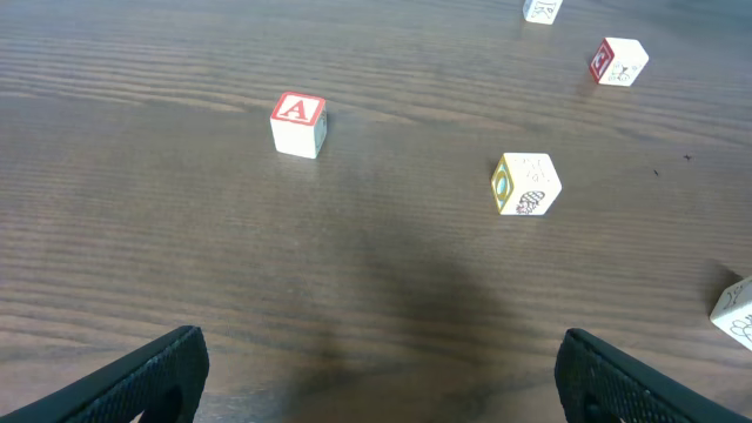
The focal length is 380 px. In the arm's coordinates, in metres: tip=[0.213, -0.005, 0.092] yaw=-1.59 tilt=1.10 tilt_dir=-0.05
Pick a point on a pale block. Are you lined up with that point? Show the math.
Pale block: at (525, 183)
Spot straight below the gripper: (360, 415)
Error right in the image ≈ 0.094 m
Error up in the image ≈ 0.122 m
Image right, in the arm's axes = (cos(yaw), sin(yaw)) = (cos(-1.59), sin(-1.59)) = (-0.019, -1.000)
Image up, in the arm's axes = (-sin(yaw), cos(yaw)) = (1.000, -0.019)
Move = error right * image right + error up * image up = 0.094 * (-0.019, -1.000) + 0.122 * (1.000, -0.019) = (0.120, -0.096) m
Goal = tip + move = (0.213, -0.005) + (0.120, -0.096) = (0.333, -0.101) m
Length of the move = sqrt(0.120^2 + (-0.096)^2) = 0.154 m
Lined up (within 0.02 m)? 0.154 >= 0.02, so no
